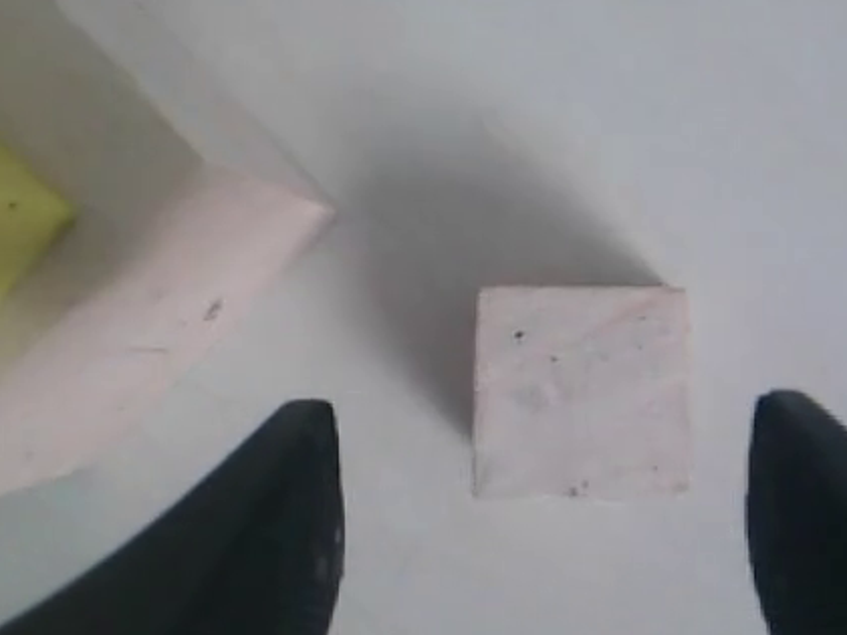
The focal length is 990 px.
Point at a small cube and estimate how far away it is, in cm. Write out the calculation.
Position in the image: (579, 367)
Edge pixels: (476, 393), (686, 393)
Size in the image = 686 − 476 = 210 px
Actual size ≈ 3.8 cm
Depth = focal length × actual size ÷ size in the image = 990 × 3.8 ÷ 210 = 17.9 cm
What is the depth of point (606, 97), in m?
0.229
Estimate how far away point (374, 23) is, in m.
0.235
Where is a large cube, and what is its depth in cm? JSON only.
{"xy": [194, 212], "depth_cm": 16.3}
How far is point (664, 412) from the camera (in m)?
0.181
